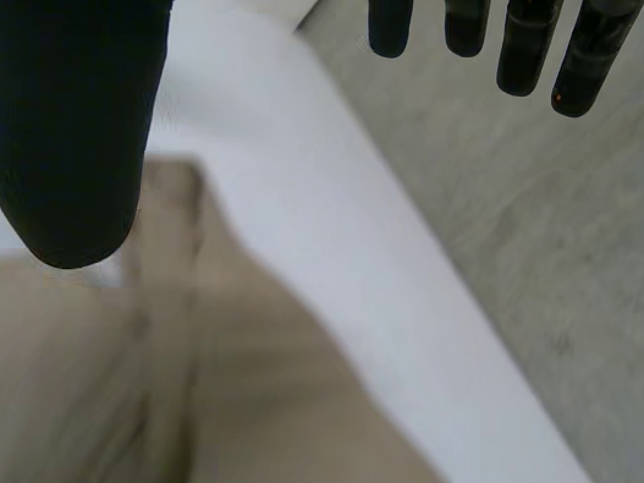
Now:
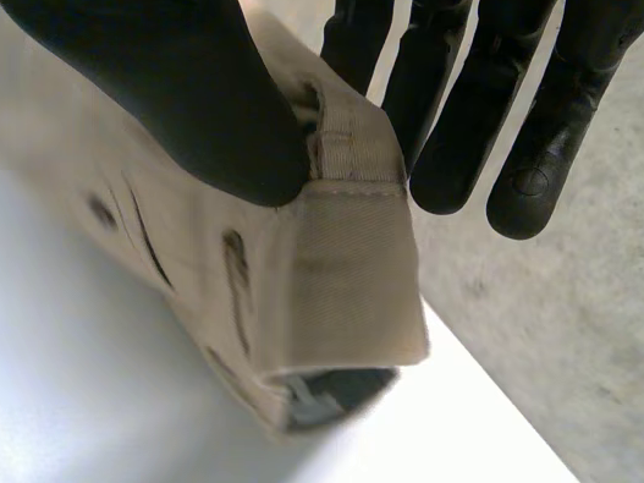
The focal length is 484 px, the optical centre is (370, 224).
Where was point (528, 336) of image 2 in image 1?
[613, 404]
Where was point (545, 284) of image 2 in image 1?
[639, 352]
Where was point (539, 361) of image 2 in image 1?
[622, 433]
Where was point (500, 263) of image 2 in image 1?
[591, 322]
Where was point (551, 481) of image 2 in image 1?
out of view
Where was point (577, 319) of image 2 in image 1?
out of view
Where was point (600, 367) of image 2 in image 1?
out of view
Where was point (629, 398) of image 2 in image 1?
out of view
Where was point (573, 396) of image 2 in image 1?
out of view
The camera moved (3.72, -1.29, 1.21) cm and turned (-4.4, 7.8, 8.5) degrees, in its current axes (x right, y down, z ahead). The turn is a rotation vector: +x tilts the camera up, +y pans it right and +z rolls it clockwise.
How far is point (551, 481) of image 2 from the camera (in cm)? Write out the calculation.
In image 1: out of view, so can't triangulate
Depth ≈ 58.5 cm
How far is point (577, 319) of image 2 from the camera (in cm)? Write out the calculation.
In image 1: out of view, so can't triangulate
Depth ≈ 62.2 cm
